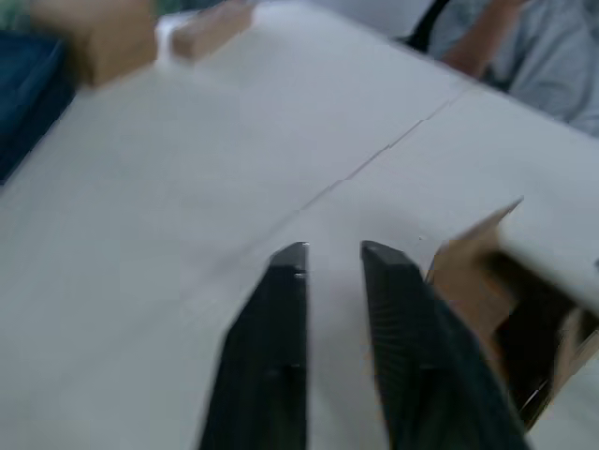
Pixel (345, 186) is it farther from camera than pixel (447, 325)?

yep

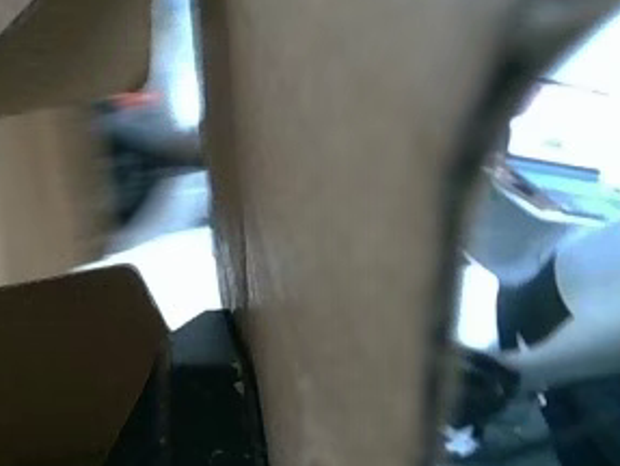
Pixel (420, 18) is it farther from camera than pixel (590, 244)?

nope

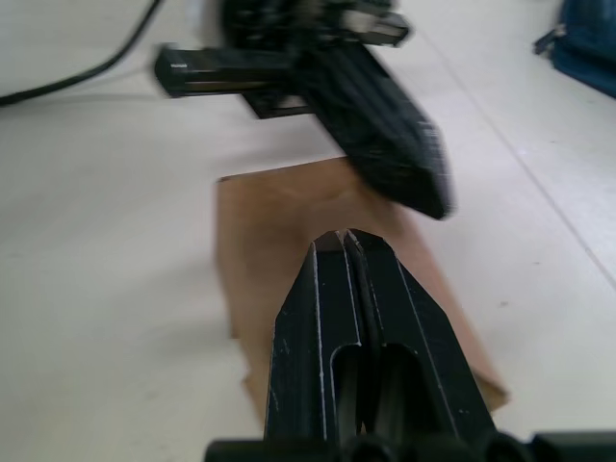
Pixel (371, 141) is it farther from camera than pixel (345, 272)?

yep

